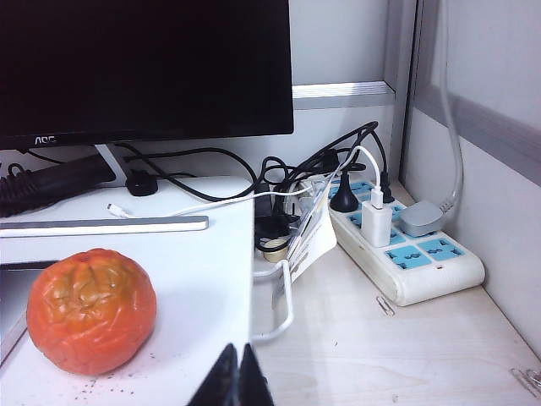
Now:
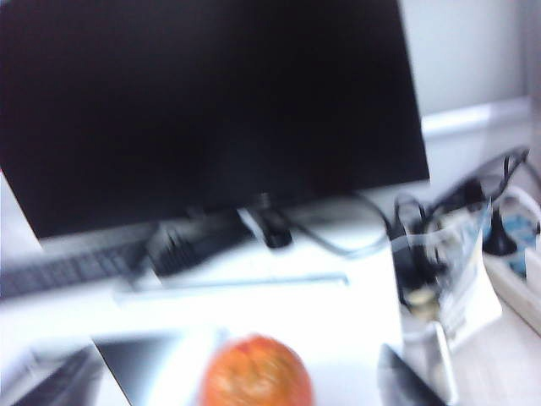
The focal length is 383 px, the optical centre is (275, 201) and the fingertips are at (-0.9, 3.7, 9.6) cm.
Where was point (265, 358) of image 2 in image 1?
[105, 266]
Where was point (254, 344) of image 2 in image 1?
[94, 254]
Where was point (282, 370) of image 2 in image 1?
[124, 277]
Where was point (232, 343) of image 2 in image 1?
[71, 256]
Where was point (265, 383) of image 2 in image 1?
[103, 289]
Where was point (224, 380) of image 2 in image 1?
[57, 286]
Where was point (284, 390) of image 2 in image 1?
[124, 295]
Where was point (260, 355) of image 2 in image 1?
[100, 264]
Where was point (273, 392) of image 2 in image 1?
[111, 298]
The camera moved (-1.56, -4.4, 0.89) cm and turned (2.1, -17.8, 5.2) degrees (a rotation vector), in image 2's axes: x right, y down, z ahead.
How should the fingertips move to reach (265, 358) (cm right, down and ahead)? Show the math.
In image 1: (105, 266)
Lens distortion: small
Without the rotation = (105, 266) rotated by (-2.1, 17.8, -5.2) degrees = (240, 284)
Shift in y = 284 - 358 = -74 px
Pixels from centre = 284 - 201 = 83 px
Depth = (focal length × move down - pixels from centre × move ahead) / shift = (383 × (-4.4) - 83 × 0.89) / (-74) = (-1685.2 - 73.87) / (-74) = -1759.07 / (-74) = 23.8 cm
Right of the camera = (x - centre x) × depth / focal length = (265 - 275) × 23.8 / 383 = -0.6 cm
Down from the camera = (y - centre y) × depth / focal length = (358 - 201) × 23.8 / 383 = 9.8 cm
From the fingertips = (right, down, depth) - fingertips = (-0.6, 9.8, 23.8) - (-0.9, 3.7, 9.6) = (0.3, 6.1, 14.2) cm
Would closing now pinch that exact spot? no
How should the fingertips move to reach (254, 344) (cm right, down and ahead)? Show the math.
In image 1: (94, 254)
Lens distortion: small
Without the rotation = (94, 254) rotated by (-2.1, 17.8, -5.2) degrees = (229, 273)
Shift in y = 273 - 344 = -71 px
Pixels from centre = 273 - 201 = 72 px
Depth = (focal length × move down - pixels from centre × move ahead) / shift = (383 × (-4.4) - 72 × 0.89) / (-71) = (-1685.2 - 64.08) / (-71) = -1749.28 / (-71) = 24.6 cm
Right of the camera = (x - centre x) × depth / focal length = (254 - 275) × 24.6 / 383 = -1.3 cm
Down from the camera = (y - centre y) × depth / focal length = (344 - 201) × 24.6 / 383 = 9.2 cm
From the fingertips = (right, down, depth) - fingertips = (-1.3, 9.2, 24.6) - (-0.9, 3.7, 9.6) = (-0.4, 5.5, 15.0) cm
Would closing now pinch that exact spot? no
